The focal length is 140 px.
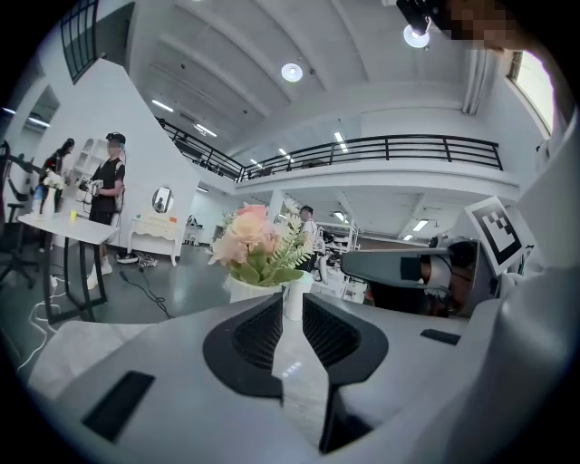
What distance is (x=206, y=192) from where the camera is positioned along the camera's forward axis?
516.4 cm

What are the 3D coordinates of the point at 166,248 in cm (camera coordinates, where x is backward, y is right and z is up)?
(-240.2, -274.4, -45.5)

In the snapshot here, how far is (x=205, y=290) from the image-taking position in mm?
1888

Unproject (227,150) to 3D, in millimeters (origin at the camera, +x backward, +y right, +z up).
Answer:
(-7064, -3696, 4579)

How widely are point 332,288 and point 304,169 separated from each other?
2821 mm

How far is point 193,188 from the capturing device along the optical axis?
2747mm

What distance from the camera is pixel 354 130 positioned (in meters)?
4.844

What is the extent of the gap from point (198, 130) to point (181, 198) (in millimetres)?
6126

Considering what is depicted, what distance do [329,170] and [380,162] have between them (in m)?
1.054

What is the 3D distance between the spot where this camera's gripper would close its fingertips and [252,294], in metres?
0.087

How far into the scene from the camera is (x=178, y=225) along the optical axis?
8.334 ft

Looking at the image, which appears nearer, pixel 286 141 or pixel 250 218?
pixel 250 218

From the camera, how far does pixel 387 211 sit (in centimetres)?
376.3

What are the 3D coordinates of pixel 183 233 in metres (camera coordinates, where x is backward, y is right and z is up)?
(-2.676, -2.450, -0.118)

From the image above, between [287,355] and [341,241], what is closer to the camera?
[287,355]

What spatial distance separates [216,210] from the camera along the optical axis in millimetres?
5631

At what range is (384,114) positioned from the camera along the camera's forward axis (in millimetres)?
2555

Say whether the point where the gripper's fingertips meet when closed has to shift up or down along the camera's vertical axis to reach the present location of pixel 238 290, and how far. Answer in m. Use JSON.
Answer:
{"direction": "down", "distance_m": 0.029}

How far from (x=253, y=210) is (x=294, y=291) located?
0.423m

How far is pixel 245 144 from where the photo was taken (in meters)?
6.057

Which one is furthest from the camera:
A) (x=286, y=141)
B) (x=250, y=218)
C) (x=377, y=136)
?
(x=286, y=141)

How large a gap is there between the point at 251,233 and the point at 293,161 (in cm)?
465.2

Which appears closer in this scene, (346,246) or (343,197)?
(346,246)

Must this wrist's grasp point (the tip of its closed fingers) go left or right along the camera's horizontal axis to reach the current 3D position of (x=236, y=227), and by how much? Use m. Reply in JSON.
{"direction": "left", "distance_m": 0.064}

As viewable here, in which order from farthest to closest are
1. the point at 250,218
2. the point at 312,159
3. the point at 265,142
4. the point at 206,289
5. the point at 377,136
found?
the point at 265,142 > the point at 312,159 > the point at 377,136 > the point at 206,289 > the point at 250,218

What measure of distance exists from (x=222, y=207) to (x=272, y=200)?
3322mm

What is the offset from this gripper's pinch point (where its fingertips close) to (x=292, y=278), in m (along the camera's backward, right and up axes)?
(-0.063, -0.006, -0.013)
